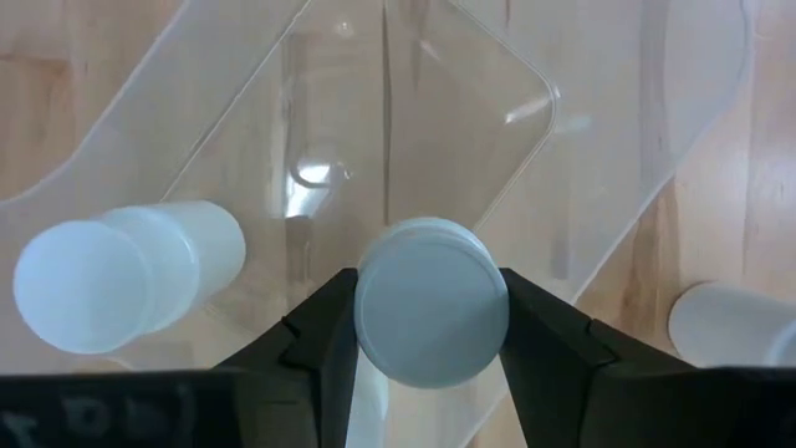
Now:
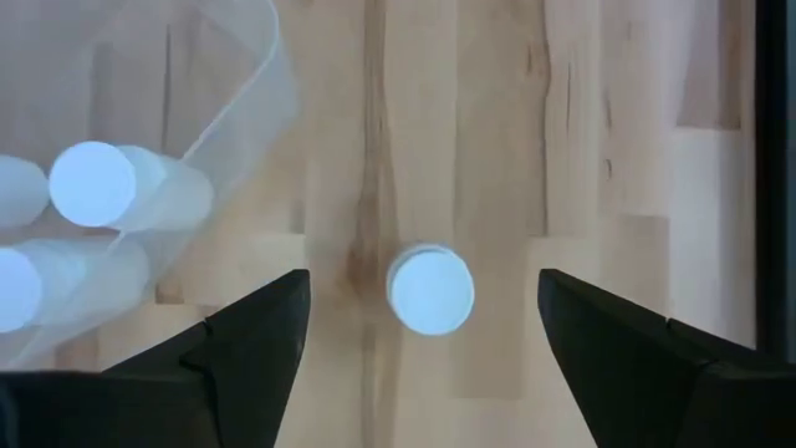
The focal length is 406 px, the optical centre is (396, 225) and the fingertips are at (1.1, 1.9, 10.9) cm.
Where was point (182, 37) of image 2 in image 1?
[403, 13]
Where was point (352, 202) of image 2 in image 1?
[627, 242]
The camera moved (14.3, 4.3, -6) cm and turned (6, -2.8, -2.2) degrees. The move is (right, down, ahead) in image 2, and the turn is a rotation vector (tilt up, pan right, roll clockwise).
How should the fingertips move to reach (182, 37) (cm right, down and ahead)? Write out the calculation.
Same point in image 1: (403, 13)
Lens distortion: small
Corrected for the turn = (403, 13) rotated by (-6, 2.8, 2.2) degrees = (429, 65)
Parallax in x = 429 − 182 = 247 px
Pixels from centre = 429 − 396 = 33 px
Depth = (focal length × move right − pixels from centre × move ahead) / parallax = (406 × 14.3 − 33 × (-6)) / 247 = (5805.8 − (-198)) / 247 = 6003.8 / 247 = 24.3 cm
Right of the camera ≈ -13.0 cm
Down from the camera ≈ -11.4 cm
From the fingertips = (right, down, depth) − fingertips = (-13.0, -11.4, 24.3) − (1.1, 1.9, 10.9) = (-14.1, -13.3, 13.4) cm
Between the fingers? no
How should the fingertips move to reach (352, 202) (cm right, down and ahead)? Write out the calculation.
Same point in image 1: (627, 242)
Lens distortion: small
Corrected for the turn = (627, 242) rotated by (-6, 2.8, 2.2) degrees = (655, 296)
Parallax in x = 655 − 352 = 303 px
Pixels from centre = 655 − 396 = 259 px
Depth = (focal length × move right − pixels from centre × move ahead) / parallax = (406 × 14.3 − 259 × (-6)) / 303 = (5805.8 − (-1554)) / 303 = 7359.8 / 303 = 24.3 cm
Right of the camera = (x − centre x) × depth / focal length = (352 − 396) × 24.3 / 406 = -2.6 cm
Down from the camera = (y − centre y) × depth / focal length = (202 − 225) × 24.3 / 406 = -1.4 cm
From the fingertips = (right, down, depth) − fingertips = (-2.6, -1.4, 24.3) − (1.1, 1.9, 10.9) = (-3.7, -3.3, 13.4) cm
Between the fingers? no
